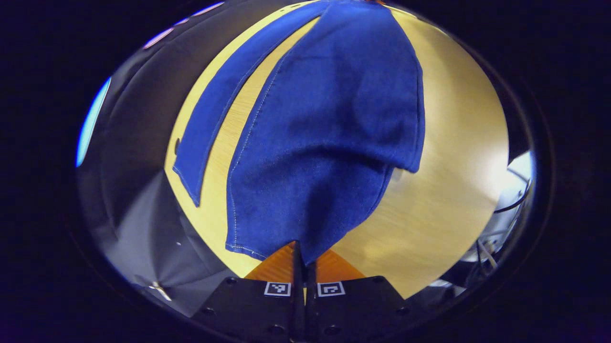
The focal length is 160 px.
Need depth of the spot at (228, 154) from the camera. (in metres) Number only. 0.199
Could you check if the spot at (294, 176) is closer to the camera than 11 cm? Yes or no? No.
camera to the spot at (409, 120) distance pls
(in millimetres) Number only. 88
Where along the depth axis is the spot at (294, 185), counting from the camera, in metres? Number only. 0.139
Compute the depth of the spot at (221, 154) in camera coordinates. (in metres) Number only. 0.206
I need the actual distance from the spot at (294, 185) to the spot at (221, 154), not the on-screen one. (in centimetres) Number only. 14.2
